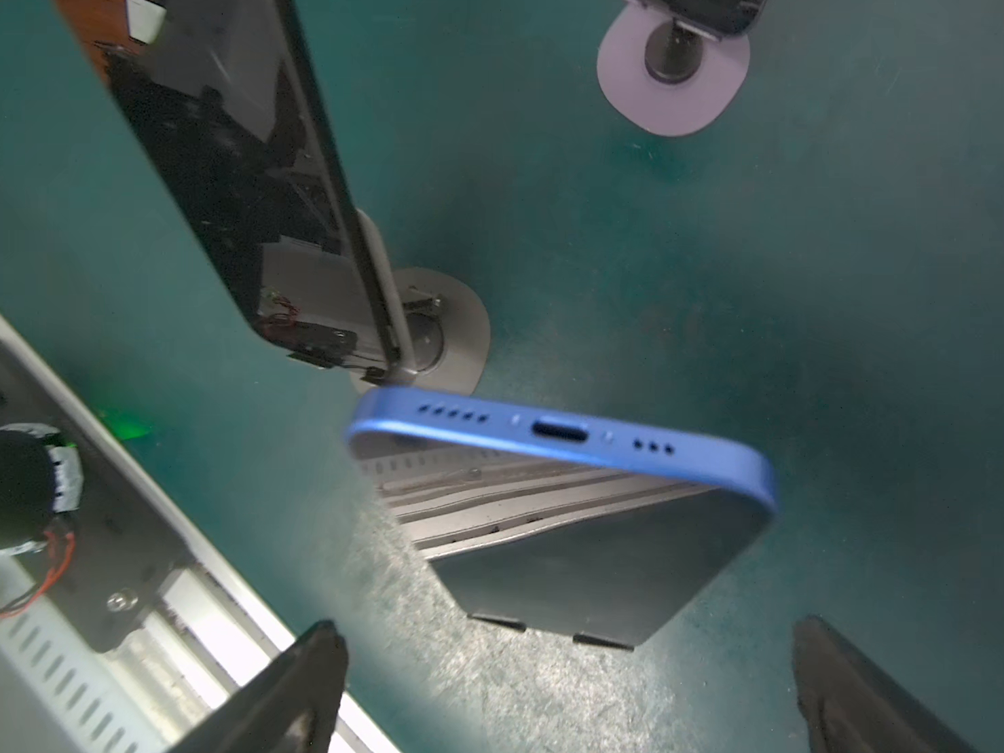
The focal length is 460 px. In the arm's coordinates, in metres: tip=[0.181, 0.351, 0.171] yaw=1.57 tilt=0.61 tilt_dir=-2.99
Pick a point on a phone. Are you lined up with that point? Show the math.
Phone: pixel (575, 521)
Where the gripper would land if lowered vertically: (579, 536)
Offset right in the picture ~ 0.006 m
Offset up in the picture ~ 0.027 m
Picture right, in the arm's axes = (cos(yaw), sin(yaw)) = (cos(1.57), sin(1.57)) = (0.001, 1.000)
Picture up, in the arm's axes = (-sin(yaw), cos(yaw)) = (-1.000, 0.001)
Move = offset right * picture right + offset up * picture up = 0.006 * (0.001, 1.000) + 0.027 * (-1.000, 0.001) = (-0.027, 0.006) m
Target = tip + move = (0.181, 0.351) + (-0.027, 0.006) = (0.154, 0.357) m
Distance to move = sqrt((-0.027)**2 + 0.006**2) = 0.028 m
Lined up (within 0.02 m)? 0.028 >= 0.02, so no
